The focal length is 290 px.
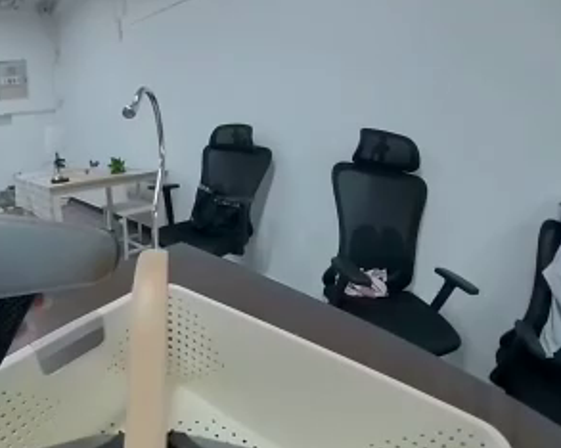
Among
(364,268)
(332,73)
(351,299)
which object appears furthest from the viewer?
(332,73)

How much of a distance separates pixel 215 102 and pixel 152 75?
0.806 m

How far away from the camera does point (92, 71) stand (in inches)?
111.73

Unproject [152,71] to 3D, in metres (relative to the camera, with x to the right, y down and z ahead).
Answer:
(-1.022, -1.426, 2.391)

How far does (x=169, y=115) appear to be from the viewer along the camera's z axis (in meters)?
2.381

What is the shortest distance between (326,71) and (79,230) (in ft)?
6.245

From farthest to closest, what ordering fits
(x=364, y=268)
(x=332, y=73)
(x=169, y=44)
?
(x=169, y=44), (x=332, y=73), (x=364, y=268)

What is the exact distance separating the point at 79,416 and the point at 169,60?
2.705 metres

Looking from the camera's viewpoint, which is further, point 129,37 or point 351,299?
point 129,37

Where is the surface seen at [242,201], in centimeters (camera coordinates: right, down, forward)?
(-21.2, -12.8, 170.2)

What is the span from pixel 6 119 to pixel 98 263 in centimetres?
465.4

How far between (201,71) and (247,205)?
3.893ft

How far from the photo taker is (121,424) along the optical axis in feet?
0.776

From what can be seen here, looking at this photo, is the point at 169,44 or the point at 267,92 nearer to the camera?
the point at 267,92

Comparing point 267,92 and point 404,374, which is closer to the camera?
point 404,374

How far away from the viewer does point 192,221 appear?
6.730 ft

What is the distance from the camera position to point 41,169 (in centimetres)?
338.3

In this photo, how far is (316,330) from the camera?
0.512 meters

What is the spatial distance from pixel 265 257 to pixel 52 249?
2.105 m

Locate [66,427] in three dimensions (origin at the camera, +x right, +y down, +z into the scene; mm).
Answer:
(-190, 193, 176)

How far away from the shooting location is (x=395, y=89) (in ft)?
5.194

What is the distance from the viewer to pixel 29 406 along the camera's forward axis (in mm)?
142

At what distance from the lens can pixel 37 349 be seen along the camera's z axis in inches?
6.08
